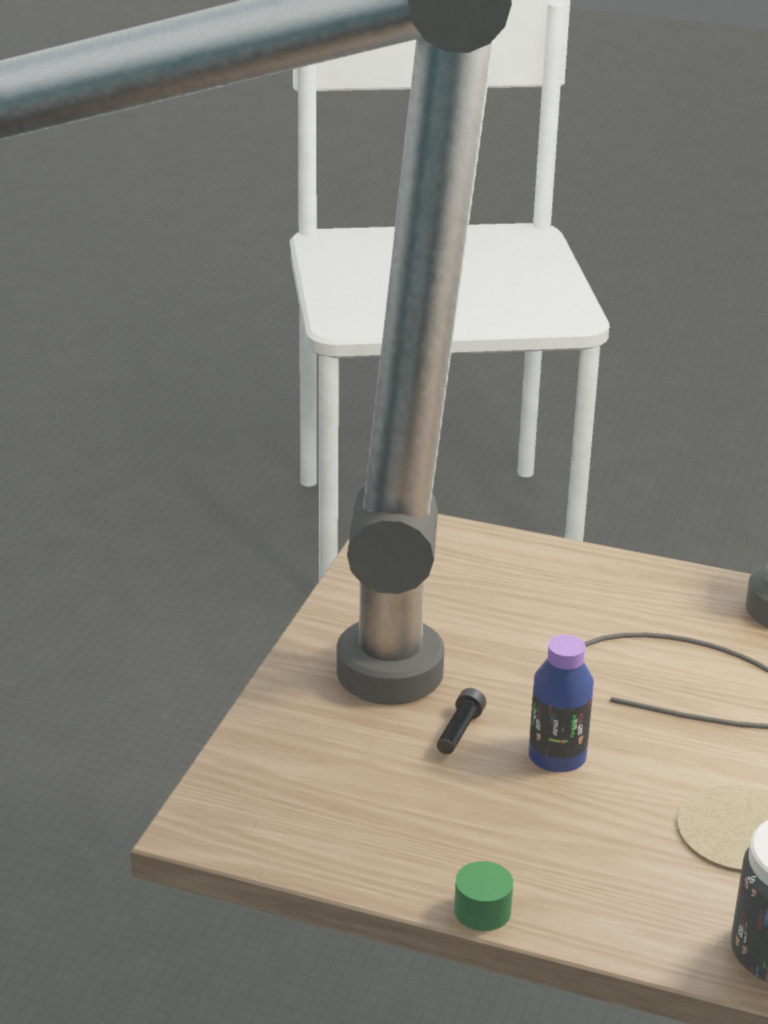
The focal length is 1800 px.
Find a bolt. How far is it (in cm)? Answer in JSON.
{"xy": [461, 718], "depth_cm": 153.1}
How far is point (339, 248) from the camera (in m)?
2.825
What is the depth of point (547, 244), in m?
2.854
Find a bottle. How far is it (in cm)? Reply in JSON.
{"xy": [561, 707], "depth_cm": 146.7}
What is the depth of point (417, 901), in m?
1.367
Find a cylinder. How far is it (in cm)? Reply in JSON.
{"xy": [483, 896], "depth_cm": 133.0}
